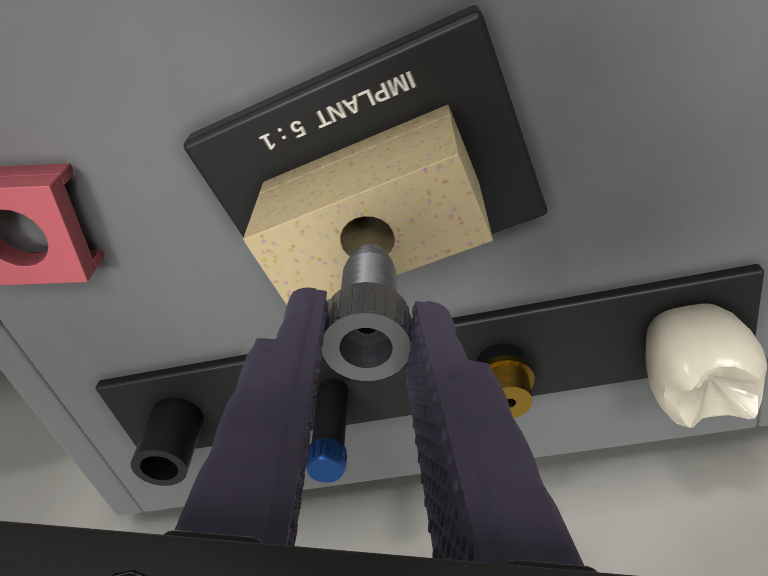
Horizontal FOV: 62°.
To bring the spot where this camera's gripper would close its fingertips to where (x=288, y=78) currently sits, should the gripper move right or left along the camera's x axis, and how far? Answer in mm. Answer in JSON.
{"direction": "left", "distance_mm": 36}

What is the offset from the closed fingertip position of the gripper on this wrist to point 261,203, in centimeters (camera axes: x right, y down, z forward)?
(-4.6, -4.9, 6.3)

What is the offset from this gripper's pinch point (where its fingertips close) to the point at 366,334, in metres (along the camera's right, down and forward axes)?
(0.000, 0.002, 0.002)

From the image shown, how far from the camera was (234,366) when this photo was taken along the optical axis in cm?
37.0

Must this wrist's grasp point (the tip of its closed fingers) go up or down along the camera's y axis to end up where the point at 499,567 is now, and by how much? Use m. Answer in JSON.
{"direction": "down", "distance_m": 0.020}

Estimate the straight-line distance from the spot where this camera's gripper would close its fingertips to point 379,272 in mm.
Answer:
22

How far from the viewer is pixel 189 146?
28.1 centimetres

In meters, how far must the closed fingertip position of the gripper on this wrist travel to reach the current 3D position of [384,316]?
0.018

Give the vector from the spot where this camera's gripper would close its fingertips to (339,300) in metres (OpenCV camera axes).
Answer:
(-0.008, -0.010, -0.008)

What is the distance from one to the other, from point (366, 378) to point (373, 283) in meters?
0.031

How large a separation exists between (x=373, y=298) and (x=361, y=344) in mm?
23

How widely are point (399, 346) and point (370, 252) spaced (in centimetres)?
4.2

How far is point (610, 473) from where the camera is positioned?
423mm

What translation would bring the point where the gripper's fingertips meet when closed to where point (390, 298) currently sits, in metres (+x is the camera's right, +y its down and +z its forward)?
(0.008, -0.010, -0.007)

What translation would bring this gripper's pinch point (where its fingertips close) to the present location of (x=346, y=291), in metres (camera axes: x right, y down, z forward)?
(-0.006, -0.012, -0.005)

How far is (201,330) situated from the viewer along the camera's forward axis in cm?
36.4

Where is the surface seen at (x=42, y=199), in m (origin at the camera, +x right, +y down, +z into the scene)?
(-0.154, -0.040, 0.288)

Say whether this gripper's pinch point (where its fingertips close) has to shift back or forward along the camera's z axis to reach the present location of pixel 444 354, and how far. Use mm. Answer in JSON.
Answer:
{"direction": "back", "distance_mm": 44}

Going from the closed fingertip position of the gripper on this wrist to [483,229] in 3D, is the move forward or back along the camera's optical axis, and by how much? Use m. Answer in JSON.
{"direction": "forward", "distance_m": 0.039}

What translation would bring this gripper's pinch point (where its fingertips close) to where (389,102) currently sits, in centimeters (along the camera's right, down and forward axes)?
(0.8, -9.2, 6.1)
